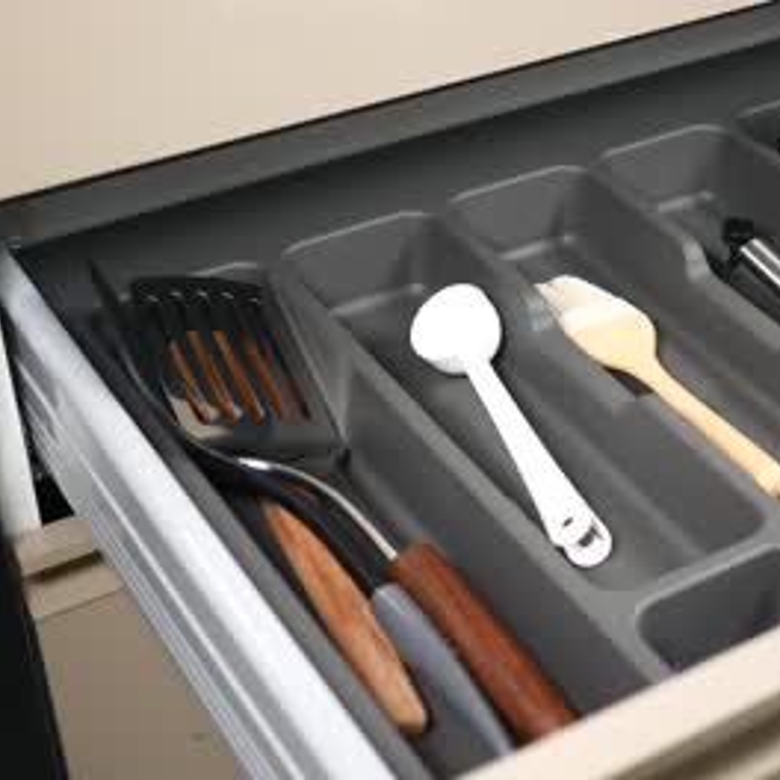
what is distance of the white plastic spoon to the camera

134 centimetres.

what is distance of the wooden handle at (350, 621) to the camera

119 centimetres.

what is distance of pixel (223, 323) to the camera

131 centimetres.

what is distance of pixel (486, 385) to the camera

133 centimetres.

